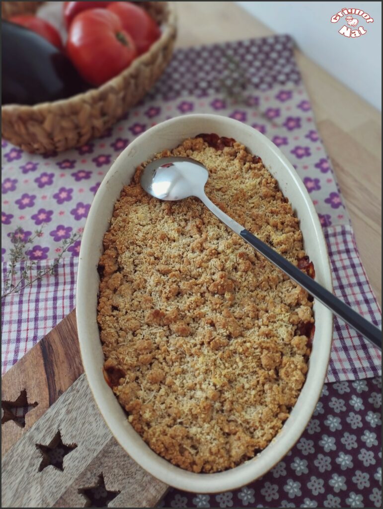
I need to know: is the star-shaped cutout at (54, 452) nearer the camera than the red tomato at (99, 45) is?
yes
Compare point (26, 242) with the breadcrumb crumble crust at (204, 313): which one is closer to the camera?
the breadcrumb crumble crust at (204, 313)
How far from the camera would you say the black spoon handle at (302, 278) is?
59.8 cm
